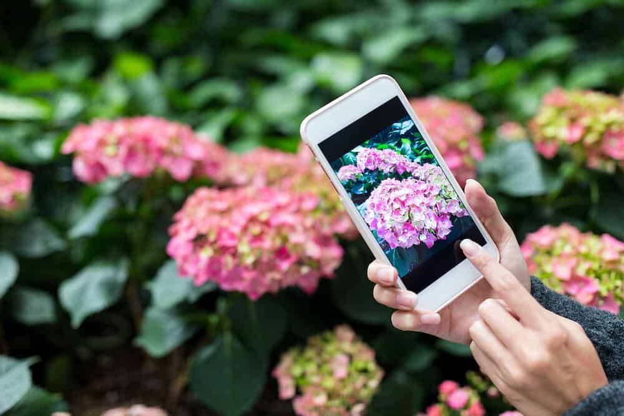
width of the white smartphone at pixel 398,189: 7.0 centimetres.
